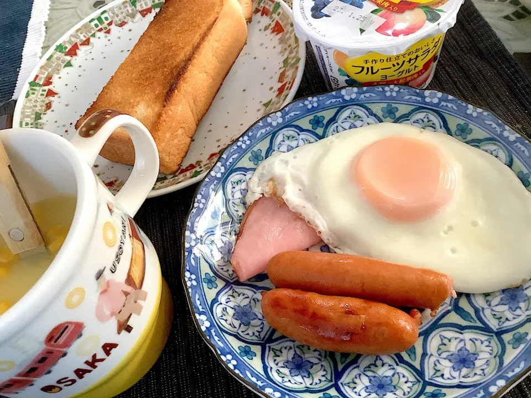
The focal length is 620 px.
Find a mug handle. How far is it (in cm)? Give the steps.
Pixel: (142, 153)
Endpoints: (93, 114), (149, 192)
Span in pixels = sqrt((149 - 93)**2 + (192 - 114)**2) = 96 px
True span ~ 3.8 cm
Distance from the camera = focal length * true span / span in pixels = 620 * 3.8 / 96 = 24.5 cm
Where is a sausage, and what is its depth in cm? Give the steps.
Pixel: (360, 278)
Endpoints: (267, 265), (454, 293)
Span in pixels = sqrt((454 - 267)**2 + (293 - 265)**2) = 189 px
True span ~ 7.4 cm
Distance from the camera = focal length * true span / span in pixels = 620 * 7.4 / 189 = 24.3 cm
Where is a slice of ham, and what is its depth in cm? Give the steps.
Pixel: (268, 236)
Endpoints: (232, 262), (297, 215)
Span in pixels = sqrt((297 - 232)**2 + (262 - 215)**2) = 80 px
True span ~ 3.5 cm
Distance from the camera = focal length * true span / span in pixels = 620 * 3.5 / 80 = 27.1 cm
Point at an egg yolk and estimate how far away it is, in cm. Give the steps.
Pixel: (404, 178)
Endpoints: (352, 164), (453, 192)
Span in pixels = sqrt((453 - 352)**2 + (192 - 164)**2) = 105 px
True span ~ 4.5 cm
Distance from the camera = focal length * true span / span in pixels = 620 * 4.5 / 105 = 26.6 cm
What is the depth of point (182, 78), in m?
0.32
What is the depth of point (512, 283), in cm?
24.2
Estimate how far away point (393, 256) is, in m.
0.26
